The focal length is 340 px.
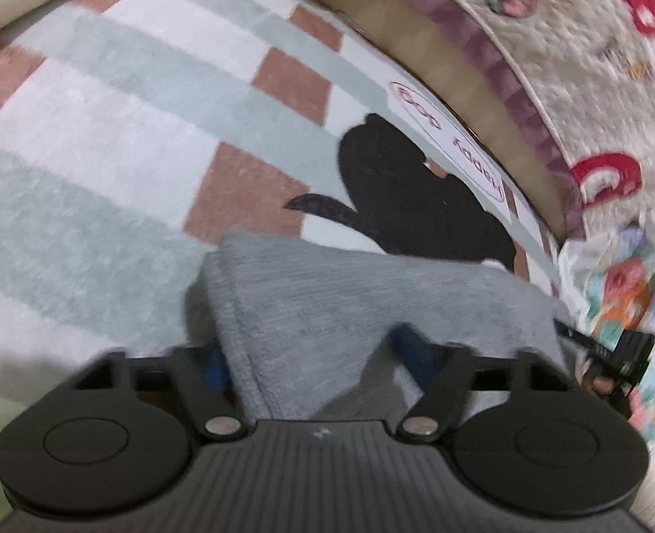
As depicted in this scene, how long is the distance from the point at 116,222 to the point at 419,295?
0.528 feet

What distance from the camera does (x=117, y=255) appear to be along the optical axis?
139 mm

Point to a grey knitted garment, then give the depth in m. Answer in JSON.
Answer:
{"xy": [337, 296], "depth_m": 0.146}

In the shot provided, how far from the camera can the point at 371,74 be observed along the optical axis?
0.343m

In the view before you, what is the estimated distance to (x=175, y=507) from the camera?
39 millimetres

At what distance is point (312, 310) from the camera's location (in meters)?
0.135

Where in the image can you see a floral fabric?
(622,287)

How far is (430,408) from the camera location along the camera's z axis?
0.221 feet

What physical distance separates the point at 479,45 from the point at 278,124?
34.6cm

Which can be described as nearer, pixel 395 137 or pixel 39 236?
pixel 39 236

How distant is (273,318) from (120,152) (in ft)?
0.412

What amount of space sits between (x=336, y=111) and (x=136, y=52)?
176mm

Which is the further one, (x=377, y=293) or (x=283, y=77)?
(x=283, y=77)

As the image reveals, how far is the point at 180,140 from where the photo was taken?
17.7 cm

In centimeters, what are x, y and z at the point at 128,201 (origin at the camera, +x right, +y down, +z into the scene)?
(-10.2, -3.2, 14.8)

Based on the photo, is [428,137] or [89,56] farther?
[428,137]

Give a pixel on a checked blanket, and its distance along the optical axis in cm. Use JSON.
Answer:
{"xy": [91, 152], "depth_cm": 13.9}

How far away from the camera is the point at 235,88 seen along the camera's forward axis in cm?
21.4

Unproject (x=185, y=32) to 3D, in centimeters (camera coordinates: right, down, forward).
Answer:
(-11.0, -18.1, 19.7)

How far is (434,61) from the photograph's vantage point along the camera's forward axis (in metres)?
0.409
